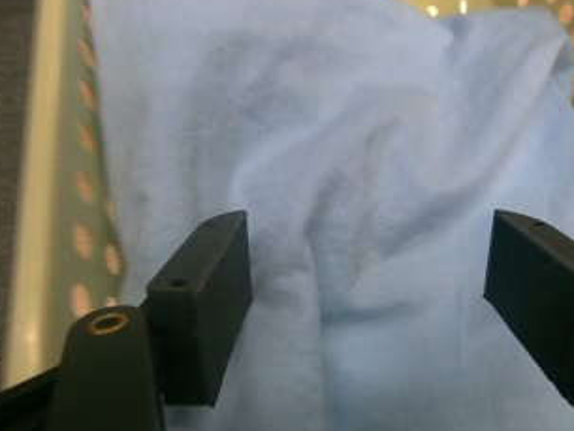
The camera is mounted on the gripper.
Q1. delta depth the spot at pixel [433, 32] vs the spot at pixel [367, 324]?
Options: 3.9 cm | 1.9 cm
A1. 3.9 cm

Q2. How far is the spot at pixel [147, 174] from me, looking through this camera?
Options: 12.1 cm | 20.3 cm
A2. 12.1 cm

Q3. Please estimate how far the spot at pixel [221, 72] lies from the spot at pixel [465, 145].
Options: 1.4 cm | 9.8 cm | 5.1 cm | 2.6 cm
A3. 9.8 cm

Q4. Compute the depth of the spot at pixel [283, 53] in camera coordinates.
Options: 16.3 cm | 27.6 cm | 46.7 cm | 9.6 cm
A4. 16.3 cm

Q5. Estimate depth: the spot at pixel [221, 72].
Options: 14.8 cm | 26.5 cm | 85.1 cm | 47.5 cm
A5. 14.8 cm

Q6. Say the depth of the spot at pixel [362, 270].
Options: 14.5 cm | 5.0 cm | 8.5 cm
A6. 14.5 cm

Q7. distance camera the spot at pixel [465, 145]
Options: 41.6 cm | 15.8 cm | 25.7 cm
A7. 15.8 cm

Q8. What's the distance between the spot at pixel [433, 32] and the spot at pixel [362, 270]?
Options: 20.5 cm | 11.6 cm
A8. 11.6 cm

